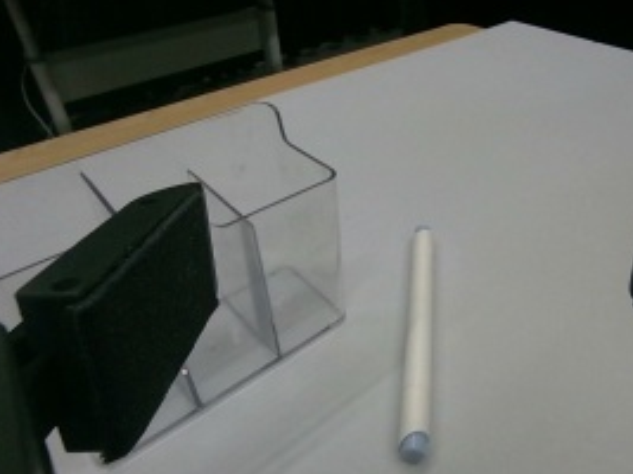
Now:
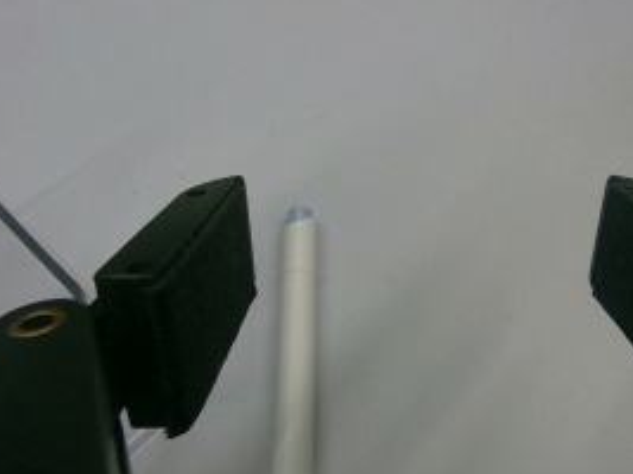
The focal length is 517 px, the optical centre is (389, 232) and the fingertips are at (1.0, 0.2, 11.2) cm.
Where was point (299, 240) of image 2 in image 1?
[423, 245]
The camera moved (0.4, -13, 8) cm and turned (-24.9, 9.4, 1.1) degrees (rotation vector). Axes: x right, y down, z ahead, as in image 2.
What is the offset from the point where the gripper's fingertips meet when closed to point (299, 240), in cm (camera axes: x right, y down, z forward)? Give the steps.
In image 1: (423, 245)
Lens distortion: small
With the camera's turn undone = (423, 245) rotated by (24.9, -9.4, -1.1) degrees = (334, 7)
Parallax in y = 7 - 240 = -233 px
Pixels from centre = 7 - 232 = -225 px
Depth = (focal length * move down - pixels from centre * move ahead) / parallax = (517 * (-13) - (-225) * 8) / (-233) = (-6721 - (-1800)) / (-233) = -4921 / (-233) = 21.1 cm
Right of the camera = (x - centre x) * depth / focal length = (299 - 389) * 21.1 / 517 = -3.7 cm
Down from the camera = (y - centre y) * depth / focal length = (240 - 232) * 21.1 / 517 = 0.3 cm
From the fingertips = (right, down, depth) - fingertips = (-3.7, 0.3, 21.1) - (1.0, 0.2, 11.2) = (-4.7, 0.1, 9.9) cm
Between the fingers? no
